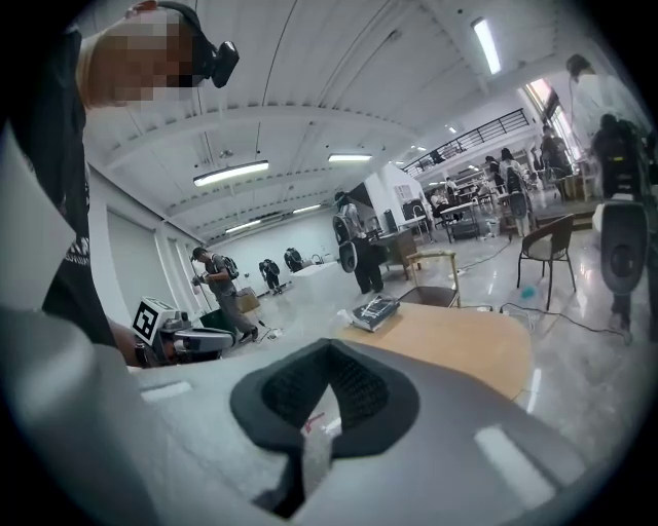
How far is the spot at (360, 127) located from the tabletop @ (463, 344)? Answer: 3.5 m
The spot at (380, 220) — depth? Answer: 5.0 m
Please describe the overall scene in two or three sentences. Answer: This is a wide fisheye view of a large indoor hall with a white ceiling, long lights and a shiny floor. Several people are standing around, some wearing bulky gear on their backs, with tables and chairs spread across the room. A person with a device strapped to their head stands close to the camera on the left.
ok so the spot at (315, 181) and the tabletop @ (463, 344), which one is further away from the camera in this shot Answer: the spot at (315, 181)
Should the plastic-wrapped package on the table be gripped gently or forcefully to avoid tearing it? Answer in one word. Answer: Gently
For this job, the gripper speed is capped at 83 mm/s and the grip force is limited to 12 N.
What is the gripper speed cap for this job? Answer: 83 mm/s
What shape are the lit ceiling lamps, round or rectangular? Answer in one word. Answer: Rectangular
